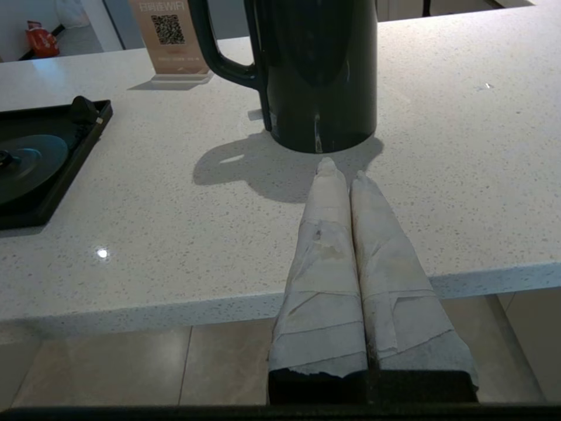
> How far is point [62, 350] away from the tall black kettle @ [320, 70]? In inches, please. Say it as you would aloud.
fifty-one inches
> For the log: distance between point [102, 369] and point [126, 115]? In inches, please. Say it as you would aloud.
thirty-seven inches
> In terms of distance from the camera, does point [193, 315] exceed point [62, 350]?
no
